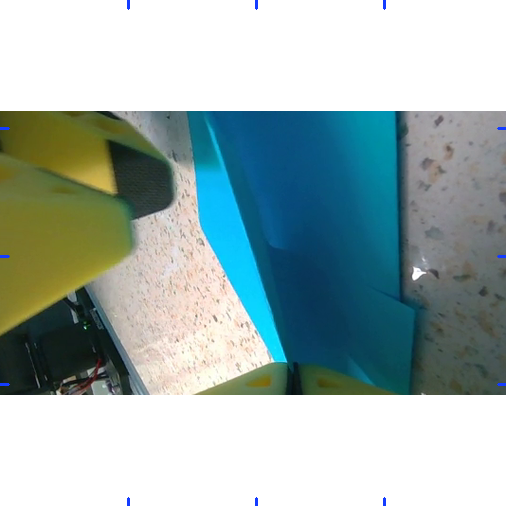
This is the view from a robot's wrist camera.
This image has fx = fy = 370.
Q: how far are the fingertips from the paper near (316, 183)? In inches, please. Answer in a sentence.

The paper near (316, 183) sits 2.0 inches from the gripper's fingertips.

